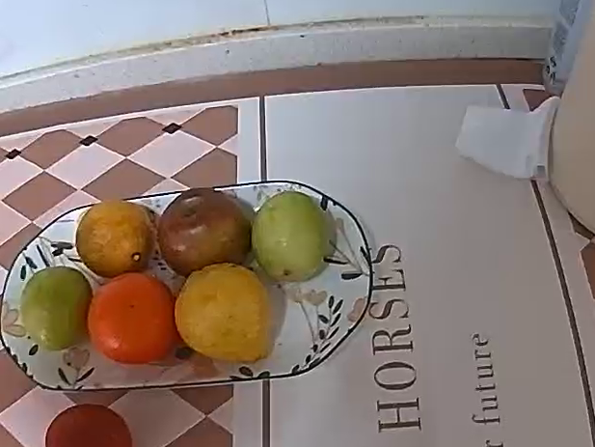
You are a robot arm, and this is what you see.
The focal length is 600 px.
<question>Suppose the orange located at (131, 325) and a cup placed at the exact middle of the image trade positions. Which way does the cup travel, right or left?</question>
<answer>left</answer>
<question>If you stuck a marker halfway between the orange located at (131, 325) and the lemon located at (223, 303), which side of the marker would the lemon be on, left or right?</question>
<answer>right</answer>
